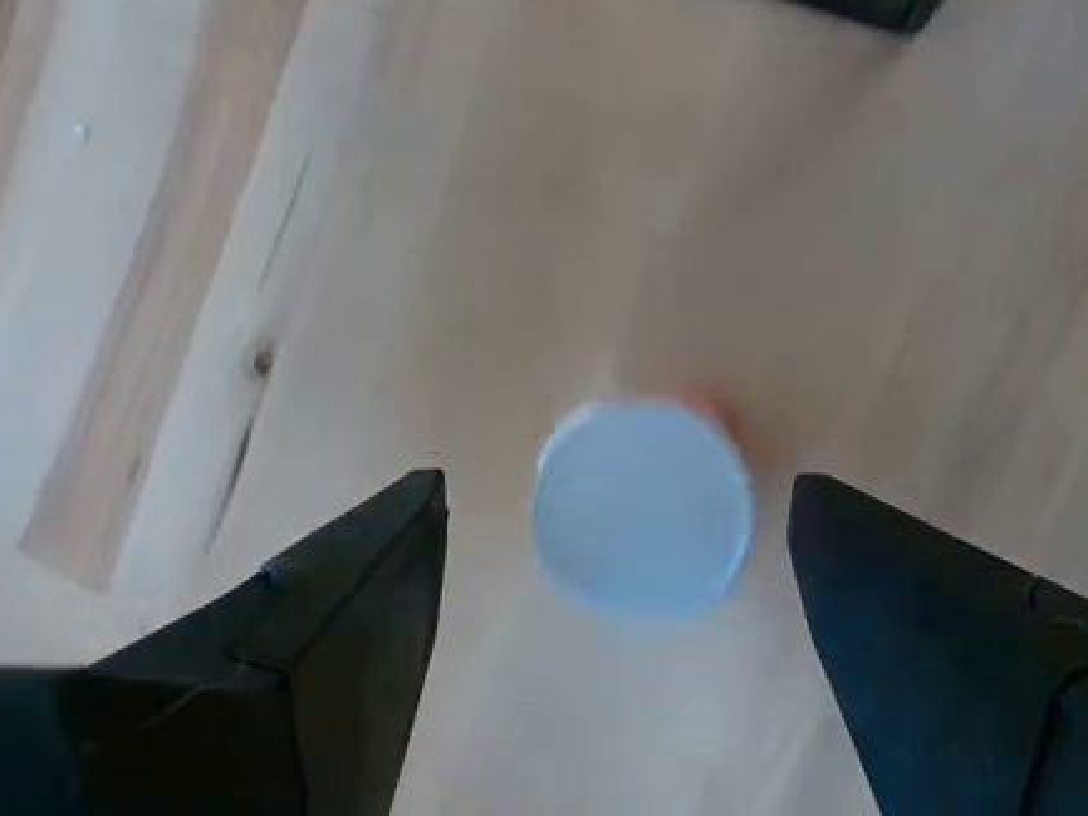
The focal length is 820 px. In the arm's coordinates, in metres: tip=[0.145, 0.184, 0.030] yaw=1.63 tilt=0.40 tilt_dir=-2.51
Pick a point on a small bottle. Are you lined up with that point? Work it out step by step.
Small bottle: at (636, 508)
Where the gripper would land: (636, 513)
Error right in the picture ≈ 0.003 m
Error up in the picture ≈ 0.004 m
Picture right, in the arm's axes = (cos(yaw), sin(yaw)) = (cos(1.63), sin(1.63)) = (-0.059, 0.998)
Picture up, in the arm's axes = (-sin(yaw), cos(yaw)) = (-0.998, -0.059)
Move = error right * picture right + error up * picture up = 0.003 * (-0.059, 0.998) + 0.004 * (-0.998, -0.059) = (-0.004, 0.003) m
Goal = tip + move = (0.145, 0.184) + (-0.004, 0.003) = (0.141, 0.187) m
Length of the move = sqrt((-0.004)^2 + 0.003^2) = 0.005 m
Lined up (within 0.02 m)? 0.005 < 0.02, so yes
